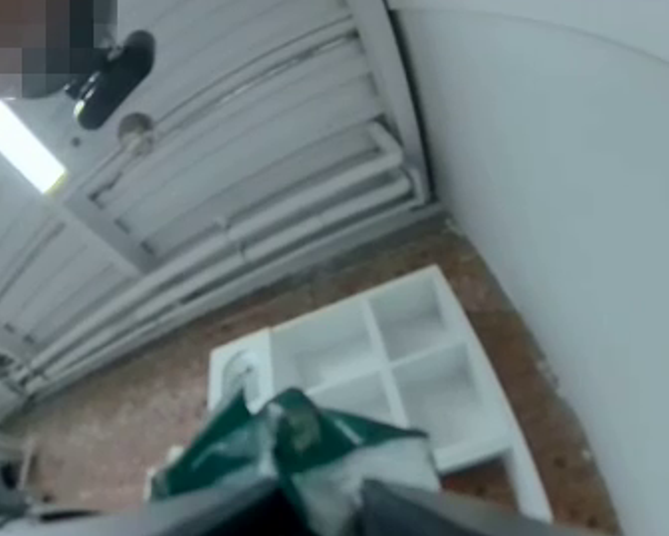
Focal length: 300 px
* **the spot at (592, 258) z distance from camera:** 0.638 metres
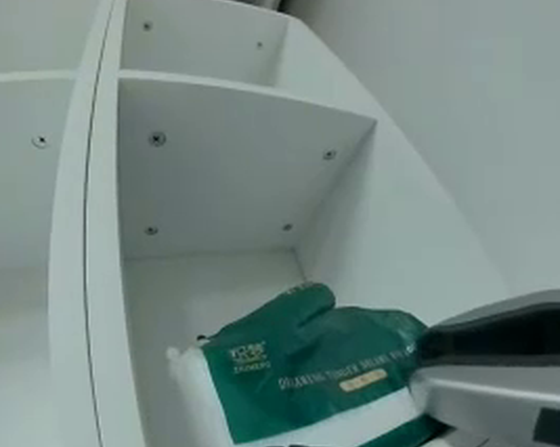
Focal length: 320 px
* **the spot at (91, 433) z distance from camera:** 0.080 metres
